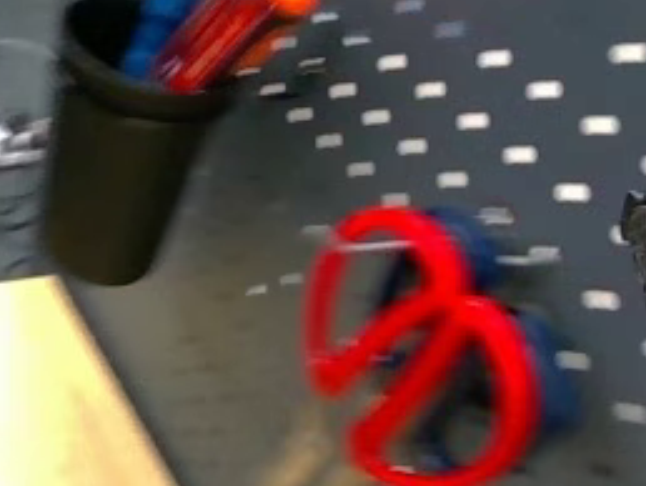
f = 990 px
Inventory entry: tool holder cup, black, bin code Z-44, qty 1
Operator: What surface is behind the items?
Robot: A dark grey pegboard
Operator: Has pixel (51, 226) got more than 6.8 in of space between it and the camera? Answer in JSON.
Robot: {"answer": true}
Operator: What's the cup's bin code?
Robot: The cup's bin code is Z-44.
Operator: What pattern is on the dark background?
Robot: Rows of small white slots
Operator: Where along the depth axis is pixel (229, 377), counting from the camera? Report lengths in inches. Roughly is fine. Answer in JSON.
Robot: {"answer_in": 20}
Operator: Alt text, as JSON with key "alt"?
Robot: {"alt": "Blurry view of red looped handles and a black cup of tools against a dark pegboard"}
